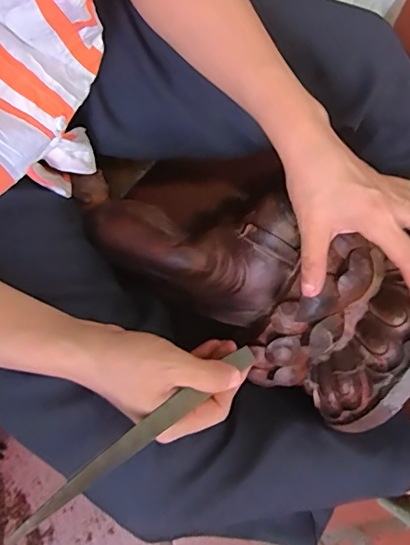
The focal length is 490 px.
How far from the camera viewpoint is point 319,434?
0.483 meters

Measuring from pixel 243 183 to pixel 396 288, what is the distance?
258mm

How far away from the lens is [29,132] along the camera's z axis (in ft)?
1.054

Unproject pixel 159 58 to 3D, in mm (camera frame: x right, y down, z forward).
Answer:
(-40, -191, 407)

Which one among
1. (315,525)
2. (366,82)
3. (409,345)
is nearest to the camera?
(409,345)

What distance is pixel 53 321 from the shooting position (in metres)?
0.355

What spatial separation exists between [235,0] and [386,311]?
10.72 inches

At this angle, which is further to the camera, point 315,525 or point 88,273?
point 315,525

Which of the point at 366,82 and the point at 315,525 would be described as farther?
the point at 315,525

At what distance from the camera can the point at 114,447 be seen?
1.106 feet

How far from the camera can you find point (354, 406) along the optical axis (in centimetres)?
43.2

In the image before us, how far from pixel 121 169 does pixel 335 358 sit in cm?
27.7

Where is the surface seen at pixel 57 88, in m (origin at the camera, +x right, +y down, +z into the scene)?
(-0.107, -0.135, 0.336)

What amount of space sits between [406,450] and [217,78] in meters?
0.421

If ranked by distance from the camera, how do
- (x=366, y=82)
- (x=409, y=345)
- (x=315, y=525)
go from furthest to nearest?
(x=315, y=525), (x=366, y=82), (x=409, y=345)

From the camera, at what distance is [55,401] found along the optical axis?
15.14 inches

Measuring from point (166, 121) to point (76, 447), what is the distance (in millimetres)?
284

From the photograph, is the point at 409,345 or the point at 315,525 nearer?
the point at 409,345

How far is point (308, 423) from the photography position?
18.99 inches

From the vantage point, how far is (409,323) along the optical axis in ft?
1.274

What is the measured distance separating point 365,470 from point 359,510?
0.152 metres

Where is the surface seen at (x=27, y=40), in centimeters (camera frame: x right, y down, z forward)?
(-11.8, -15.5, 30.3)

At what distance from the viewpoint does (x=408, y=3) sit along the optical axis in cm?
63.8
